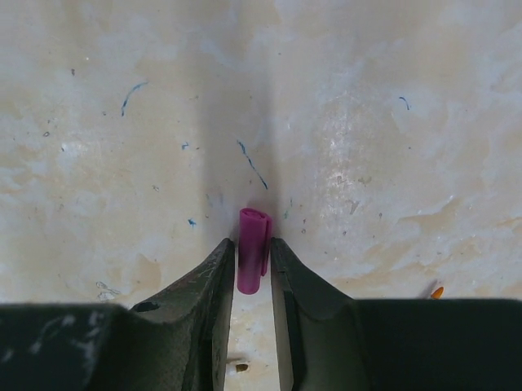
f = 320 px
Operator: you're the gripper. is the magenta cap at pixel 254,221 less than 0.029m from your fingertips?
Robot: yep
